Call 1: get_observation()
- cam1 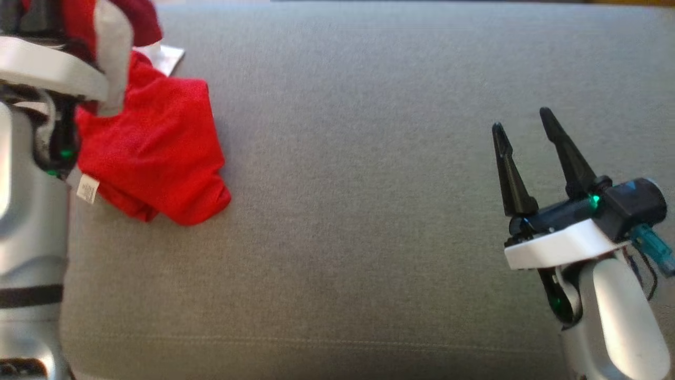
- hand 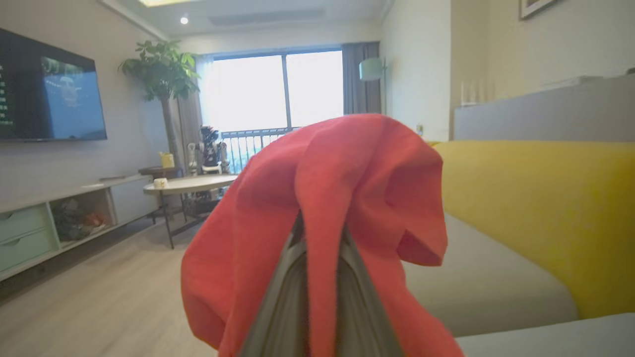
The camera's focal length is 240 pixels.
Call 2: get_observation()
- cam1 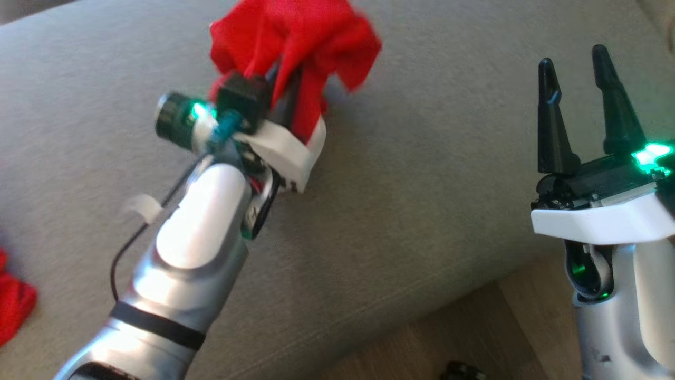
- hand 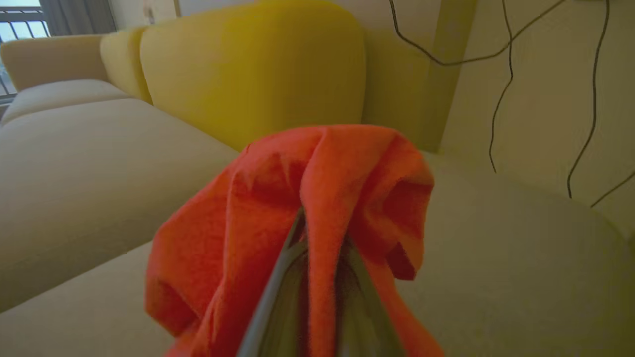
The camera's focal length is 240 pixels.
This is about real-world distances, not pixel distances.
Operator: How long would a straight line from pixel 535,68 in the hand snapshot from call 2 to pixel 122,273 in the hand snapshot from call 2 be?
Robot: Around 0.82 meters
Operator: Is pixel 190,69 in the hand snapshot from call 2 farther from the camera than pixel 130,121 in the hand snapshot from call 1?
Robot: No
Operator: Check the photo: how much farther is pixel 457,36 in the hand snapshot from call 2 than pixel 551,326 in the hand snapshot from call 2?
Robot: Around 0.35 meters
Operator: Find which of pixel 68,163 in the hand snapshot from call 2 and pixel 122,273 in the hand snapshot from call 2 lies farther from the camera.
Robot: Pixel 68,163 in the hand snapshot from call 2
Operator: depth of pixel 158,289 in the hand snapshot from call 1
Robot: Around 1.24 meters
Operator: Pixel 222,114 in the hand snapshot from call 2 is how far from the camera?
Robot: Around 0.67 meters
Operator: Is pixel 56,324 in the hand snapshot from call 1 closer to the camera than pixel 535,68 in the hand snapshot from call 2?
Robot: No
